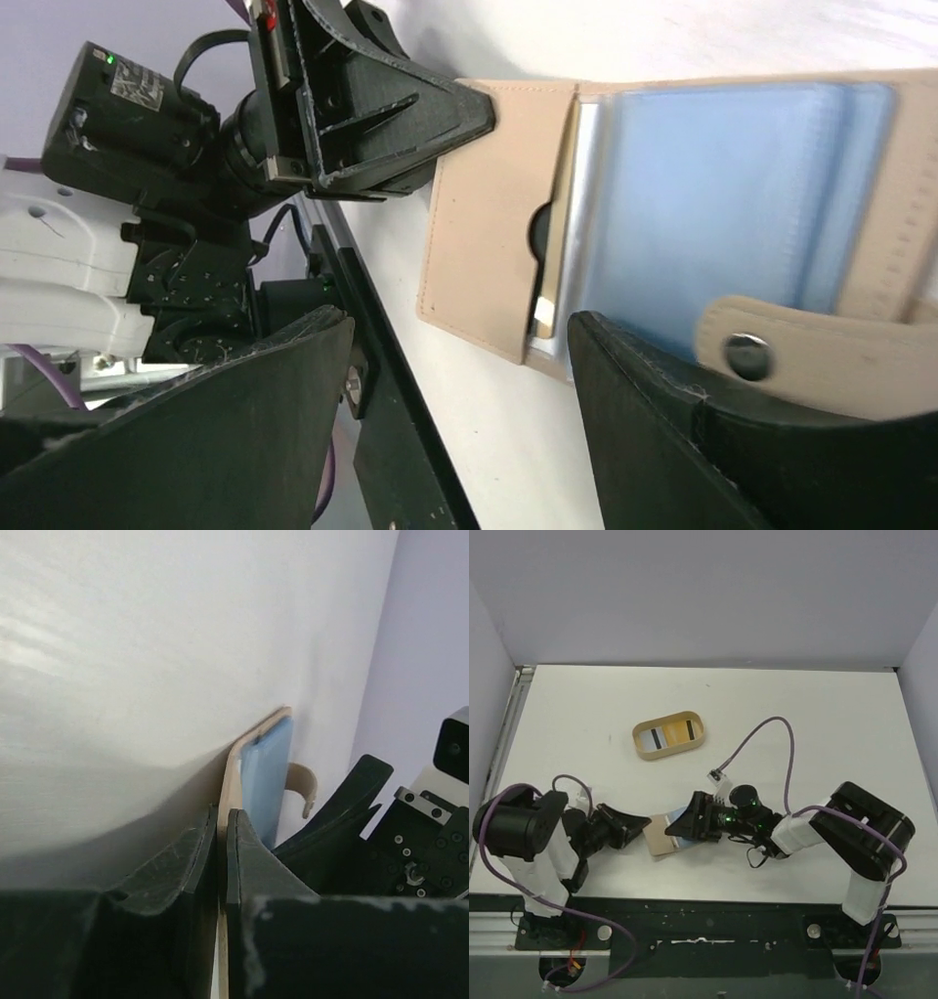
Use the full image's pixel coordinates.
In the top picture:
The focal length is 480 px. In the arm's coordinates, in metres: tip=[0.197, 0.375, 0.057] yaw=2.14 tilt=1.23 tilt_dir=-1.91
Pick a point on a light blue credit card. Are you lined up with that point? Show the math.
Light blue credit card: pixel (719, 199)
Spot straight below the gripper: (543, 311)
Error right in the picture ≈ 0.058 m
Error up in the picture ≈ 0.035 m
Picture right, in the arm's axes = (cos(yaw), sin(yaw)) = (cos(2.14), sin(2.14)) = (-0.539, 0.842)
Picture up, in the arm's axes = (-sin(yaw), cos(yaw)) = (-0.842, -0.539)
Move = error right × picture right + error up × picture up = 0.058 × (-0.539, 0.842) + 0.035 × (-0.842, -0.539) = (-0.061, 0.030) m
New position = tip + move = (0.197, 0.375) + (-0.061, 0.030) = (0.136, 0.405) m
Distance to move = √((-0.061)² + 0.030²) = 0.068 m
Lined up (within 0.02 m)? 0.068 ≥ 0.02, so no
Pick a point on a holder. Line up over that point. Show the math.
Holder: pixel (487, 221)
Spot straight below the gripper: (543, 311)
Error right in the picture ≈ -0.021 m
Error up in the picture ≈ 0.031 m
Picture right, in the arm's axes = (cos(yaw), sin(yaw)) = (cos(2.14), sin(2.14)) = (-0.539, 0.842)
Picture up, in the arm's axes = (-sin(yaw), cos(yaw)) = (-0.842, -0.539)
Move = error right × picture right + error up × picture up = -0.021 × (-0.539, 0.842) + 0.031 × (-0.842, -0.539) = (-0.015, -0.034) m
New position = tip + move = (0.197, 0.375) + (-0.015, -0.034) = (0.182, 0.341) m
Distance to move = √((-0.015)² + (-0.034)²) = 0.037 m
Lined up before moving (within 0.02 m)? 0.037 ≥ 0.02, so no
